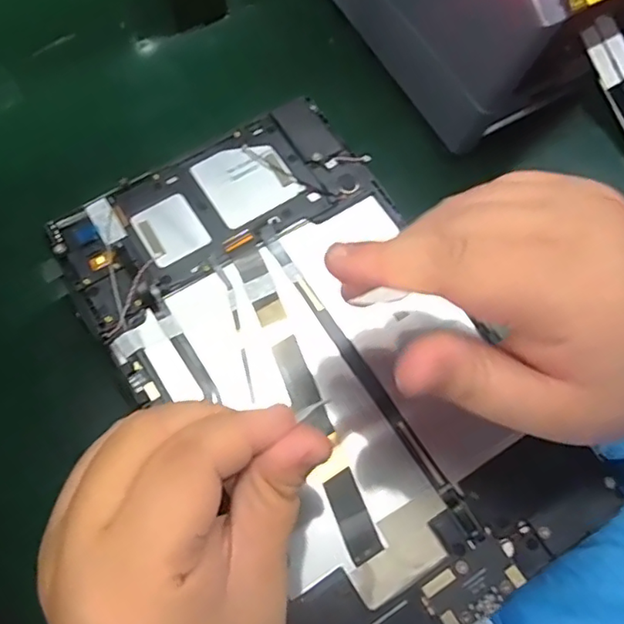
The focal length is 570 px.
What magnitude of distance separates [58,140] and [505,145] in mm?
296

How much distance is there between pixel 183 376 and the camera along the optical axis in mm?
239

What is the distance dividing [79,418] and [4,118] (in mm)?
207

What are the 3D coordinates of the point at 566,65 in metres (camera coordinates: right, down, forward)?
(0.133, -0.129, 0.308)

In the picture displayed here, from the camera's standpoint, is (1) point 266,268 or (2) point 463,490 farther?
(1) point 266,268

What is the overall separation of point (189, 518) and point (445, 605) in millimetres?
123

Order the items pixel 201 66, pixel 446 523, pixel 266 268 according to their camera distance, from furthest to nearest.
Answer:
1. pixel 201 66
2. pixel 266 268
3. pixel 446 523

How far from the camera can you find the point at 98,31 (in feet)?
1.30

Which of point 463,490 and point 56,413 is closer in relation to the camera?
point 463,490

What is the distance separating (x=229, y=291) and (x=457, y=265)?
12.6cm

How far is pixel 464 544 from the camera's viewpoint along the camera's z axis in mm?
221

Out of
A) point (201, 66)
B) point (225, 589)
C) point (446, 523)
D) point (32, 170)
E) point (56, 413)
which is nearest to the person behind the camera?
point (225, 589)

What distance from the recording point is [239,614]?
0.487ft

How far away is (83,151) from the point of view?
371 millimetres

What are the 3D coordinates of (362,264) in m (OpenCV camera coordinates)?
(0.014, -0.013, 0.164)

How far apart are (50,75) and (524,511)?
390mm

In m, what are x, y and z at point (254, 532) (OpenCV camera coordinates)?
(-0.016, 0.063, 0.160)

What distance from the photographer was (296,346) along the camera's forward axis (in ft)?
0.81

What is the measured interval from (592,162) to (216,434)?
1.132 feet

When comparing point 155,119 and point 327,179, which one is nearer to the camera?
point 327,179

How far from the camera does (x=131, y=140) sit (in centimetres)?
37.9

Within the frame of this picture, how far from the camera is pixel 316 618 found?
21.0 cm

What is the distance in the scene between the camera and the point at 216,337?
0.25 meters
